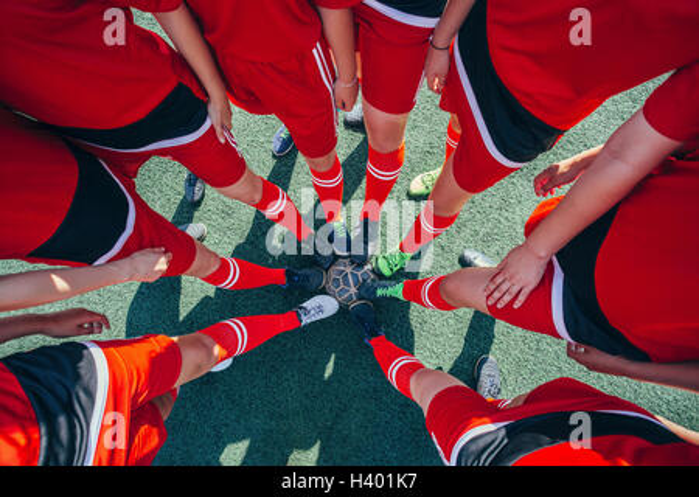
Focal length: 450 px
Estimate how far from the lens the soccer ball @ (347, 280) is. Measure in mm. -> about 1775 millimeters
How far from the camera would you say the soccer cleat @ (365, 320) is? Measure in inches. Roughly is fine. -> about 67 inches
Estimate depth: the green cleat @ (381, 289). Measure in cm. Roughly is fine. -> about 172 centimeters
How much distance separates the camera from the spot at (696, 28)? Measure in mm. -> about 786 millimeters
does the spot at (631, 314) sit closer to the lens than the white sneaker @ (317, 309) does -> yes
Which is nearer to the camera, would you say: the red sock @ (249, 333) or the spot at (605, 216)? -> the spot at (605, 216)
